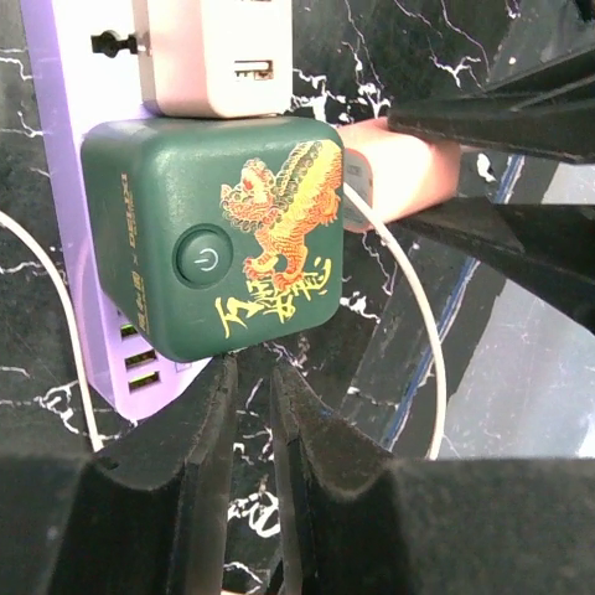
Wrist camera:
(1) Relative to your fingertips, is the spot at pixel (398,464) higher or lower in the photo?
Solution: Lower.
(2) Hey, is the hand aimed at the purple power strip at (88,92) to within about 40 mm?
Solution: No.
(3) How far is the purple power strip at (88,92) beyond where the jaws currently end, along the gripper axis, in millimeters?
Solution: Around 58 mm.
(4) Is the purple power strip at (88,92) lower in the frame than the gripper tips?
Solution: No.
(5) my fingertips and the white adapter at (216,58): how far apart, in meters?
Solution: Around 0.080 m.
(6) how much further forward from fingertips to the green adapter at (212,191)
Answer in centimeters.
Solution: Around 1.5 cm.
